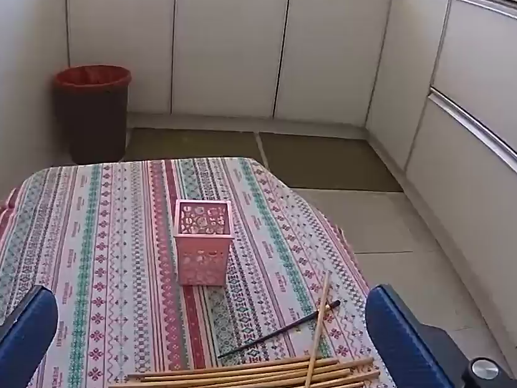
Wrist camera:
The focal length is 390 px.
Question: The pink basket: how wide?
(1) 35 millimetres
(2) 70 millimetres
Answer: 2

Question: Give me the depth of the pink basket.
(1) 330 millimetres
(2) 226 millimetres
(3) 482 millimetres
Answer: 3

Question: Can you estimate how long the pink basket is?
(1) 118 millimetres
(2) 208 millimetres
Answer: 1

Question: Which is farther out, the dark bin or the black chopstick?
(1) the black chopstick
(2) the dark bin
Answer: 2

